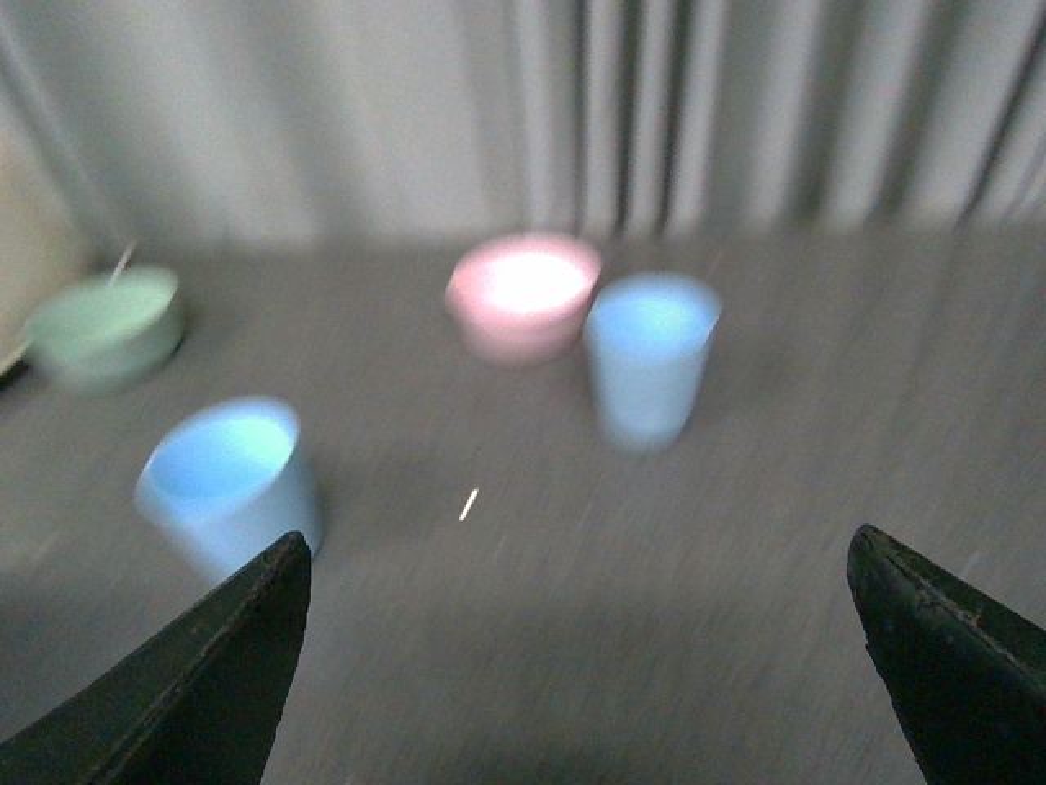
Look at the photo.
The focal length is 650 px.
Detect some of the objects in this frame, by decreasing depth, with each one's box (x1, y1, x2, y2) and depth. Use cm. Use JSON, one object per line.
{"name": "green bowl", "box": [25, 267, 185, 392], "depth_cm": 58.9}
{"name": "pink bowl", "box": [445, 234, 601, 365], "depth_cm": 58.4}
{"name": "blue plastic cup", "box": [585, 273, 722, 451], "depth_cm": 43.5}
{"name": "blue plastic cup", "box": [136, 397, 324, 582], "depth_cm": 37.7}

